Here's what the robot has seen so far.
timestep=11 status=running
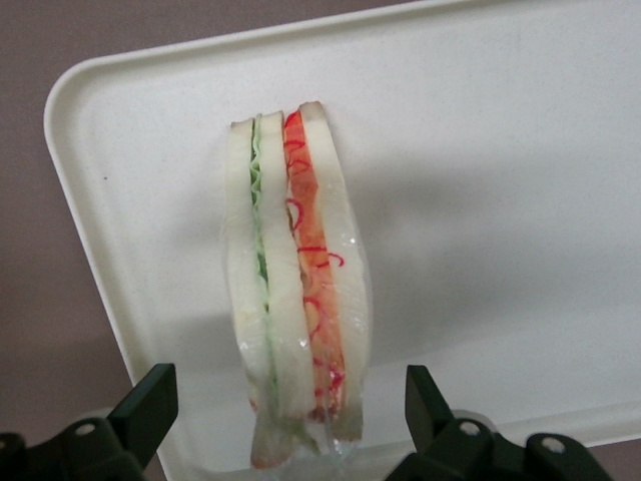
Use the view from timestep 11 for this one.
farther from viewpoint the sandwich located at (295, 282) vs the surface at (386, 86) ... The surface at (386, 86)
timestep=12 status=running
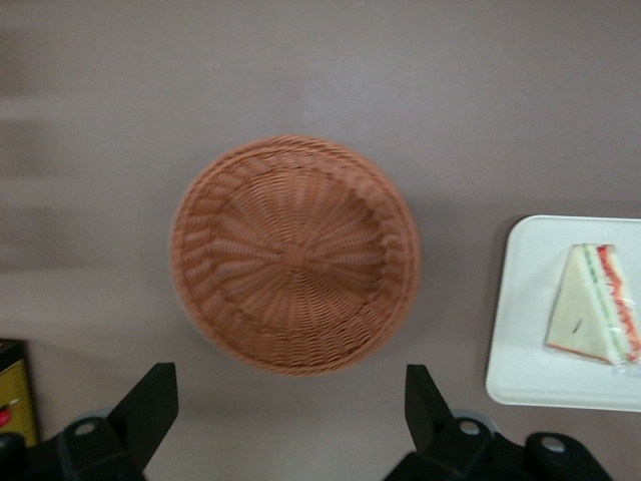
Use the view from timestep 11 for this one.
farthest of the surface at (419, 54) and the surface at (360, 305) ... The surface at (419, 54)
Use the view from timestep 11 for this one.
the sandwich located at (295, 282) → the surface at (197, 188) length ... 95 mm
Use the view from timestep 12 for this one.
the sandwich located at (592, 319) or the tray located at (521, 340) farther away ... The tray
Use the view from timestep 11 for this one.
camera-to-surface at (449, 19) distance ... 184 mm
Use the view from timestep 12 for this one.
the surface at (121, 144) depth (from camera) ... 486 mm
